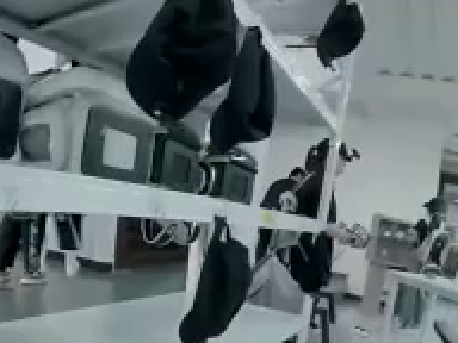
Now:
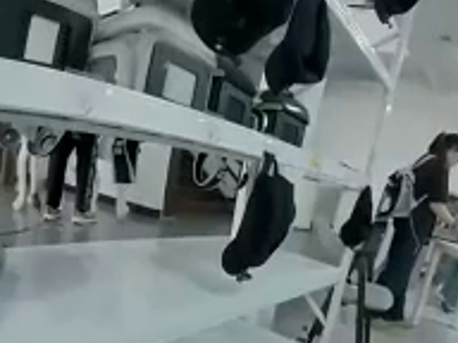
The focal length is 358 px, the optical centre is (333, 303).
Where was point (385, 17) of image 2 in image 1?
[327, 61]
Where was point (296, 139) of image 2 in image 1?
[246, 190]
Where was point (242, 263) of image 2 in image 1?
[201, 334]
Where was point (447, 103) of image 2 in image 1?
[390, 133]
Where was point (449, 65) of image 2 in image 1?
[390, 97]
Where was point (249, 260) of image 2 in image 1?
[208, 330]
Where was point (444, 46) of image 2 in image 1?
[385, 80]
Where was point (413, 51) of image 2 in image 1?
[356, 90]
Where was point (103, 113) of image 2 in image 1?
[34, 202]
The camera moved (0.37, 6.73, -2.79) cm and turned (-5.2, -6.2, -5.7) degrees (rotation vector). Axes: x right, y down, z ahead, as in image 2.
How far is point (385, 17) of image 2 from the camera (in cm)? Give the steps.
Same point in image 1: (327, 61)
Lens distortion: too large to triangulate
Depth by eye: about 105.6 cm
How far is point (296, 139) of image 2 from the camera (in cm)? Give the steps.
Same point in image 1: (246, 190)
Lens distortion: too large to triangulate
Depth by eye: about 141.4 cm
